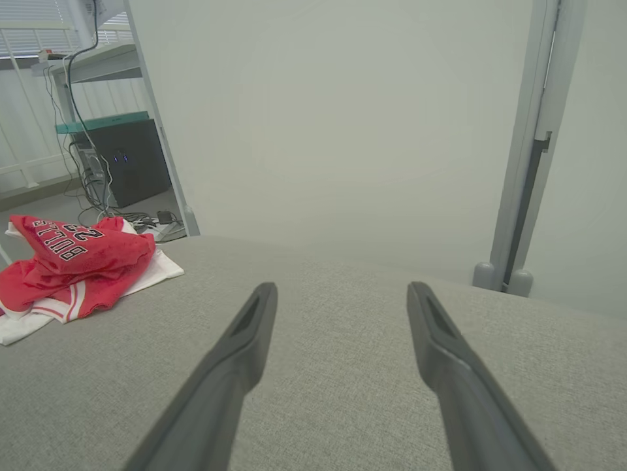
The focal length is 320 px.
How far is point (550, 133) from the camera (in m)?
0.530
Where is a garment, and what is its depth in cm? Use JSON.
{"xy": [90, 260], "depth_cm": 38.6}
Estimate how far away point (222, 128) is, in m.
0.887
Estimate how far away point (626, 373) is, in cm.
26.1
